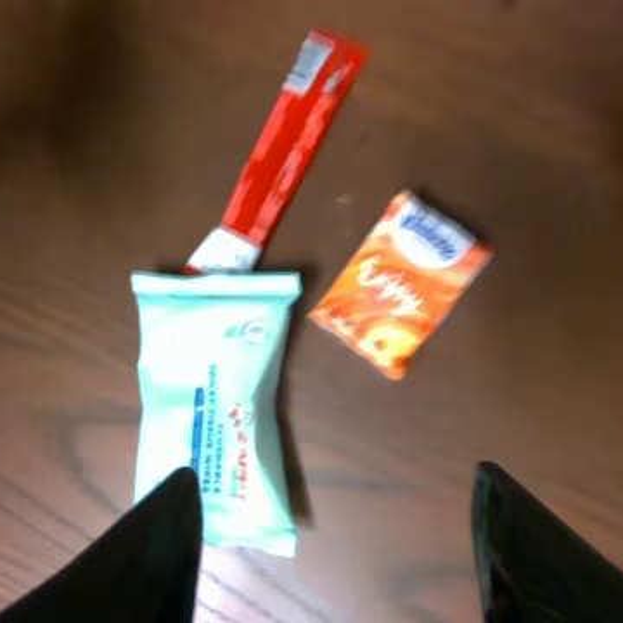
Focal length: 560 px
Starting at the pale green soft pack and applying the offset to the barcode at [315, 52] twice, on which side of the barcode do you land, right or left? right
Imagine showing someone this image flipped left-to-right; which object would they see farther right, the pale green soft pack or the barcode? the pale green soft pack
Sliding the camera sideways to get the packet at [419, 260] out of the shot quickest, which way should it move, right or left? left
